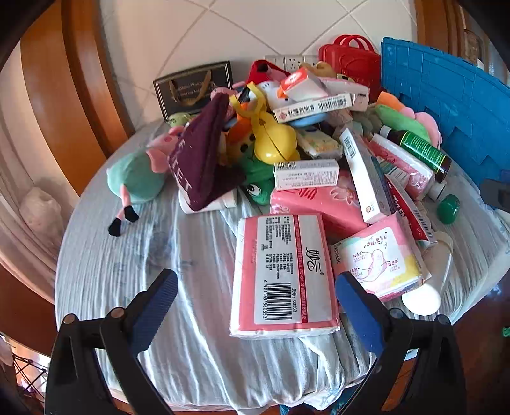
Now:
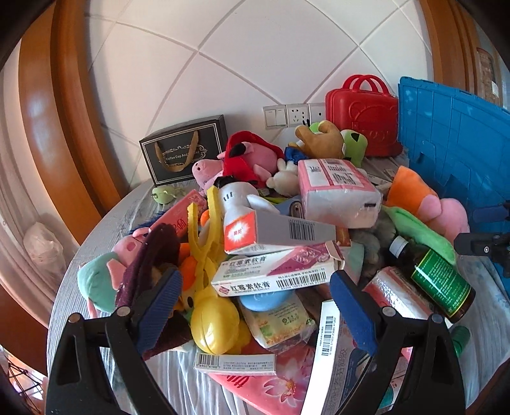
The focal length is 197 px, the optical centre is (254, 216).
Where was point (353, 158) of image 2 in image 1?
hidden
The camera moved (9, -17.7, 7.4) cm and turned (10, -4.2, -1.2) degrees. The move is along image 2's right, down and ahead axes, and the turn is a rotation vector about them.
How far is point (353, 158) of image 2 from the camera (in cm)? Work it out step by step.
In image 1: hidden, so can't triangulate
Estimated depth ≈ 46.5 cm
